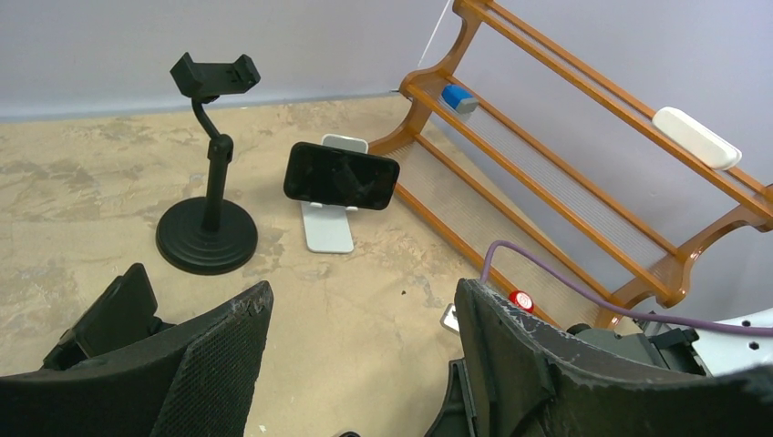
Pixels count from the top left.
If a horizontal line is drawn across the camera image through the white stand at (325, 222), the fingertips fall below it.
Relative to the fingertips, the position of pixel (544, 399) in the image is lower.
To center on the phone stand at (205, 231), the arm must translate left.
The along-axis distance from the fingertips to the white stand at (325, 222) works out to 0.29 meters.
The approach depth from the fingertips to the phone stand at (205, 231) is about 0.22 meters.
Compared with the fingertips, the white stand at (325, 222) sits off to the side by 0.09 meters left.
